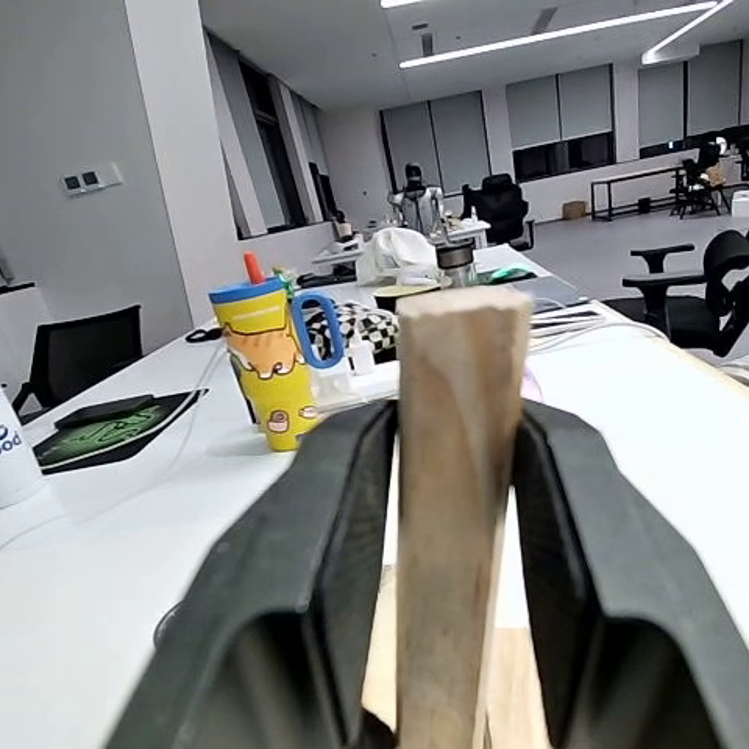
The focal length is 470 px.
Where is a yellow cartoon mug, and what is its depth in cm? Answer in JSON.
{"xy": [266, 334], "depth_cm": 54.5}
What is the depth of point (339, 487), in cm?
6.7
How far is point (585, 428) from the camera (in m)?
0.081
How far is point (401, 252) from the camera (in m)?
1.638
